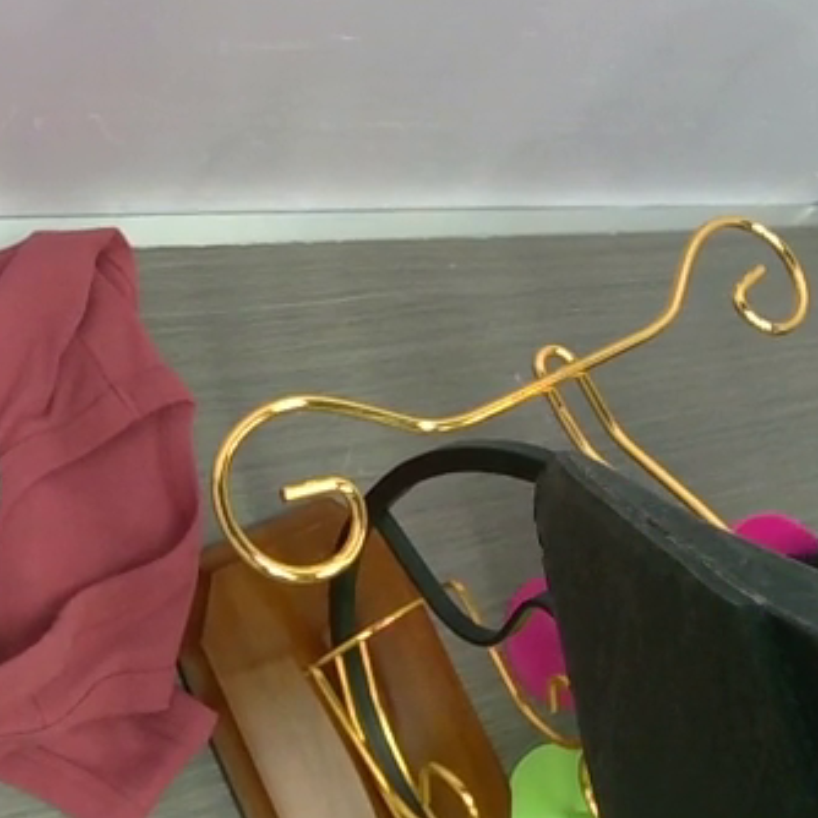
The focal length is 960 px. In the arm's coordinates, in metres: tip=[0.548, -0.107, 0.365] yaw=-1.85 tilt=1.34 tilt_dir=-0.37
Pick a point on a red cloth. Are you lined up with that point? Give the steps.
Red cloth: pixel (18, 344)
Going straight down, the gripper lands at: (9, 663)
Offset right in the image: about -0.012 m
Offset up in the image: about 0.151 m
Image right, in the arm's axes = (cos(yaw), sin(yaw)) = (cos(-1.85), sin(-1.85)) = (-0.276, -0.961)
Image up, in the arm's axes = (-sin(yaw), cos(yaw)) = (0.961, -0.276)
Move = offset right * image right + offset up * image up = -0.012 * (-0.276, -0.961) + 0.151 * (0.961, -0.276) = (0.148, -0.030) m
New position = tip + move = (0.548, -0.107) + (0.148, -0.030) = (0.696, -0.137) m
Length of the move = sqrt(0.148^2 + (-0.030)^2) = 0.151 m
Lined up (within 0.02 m)? 0.151 >= 0.02, so no
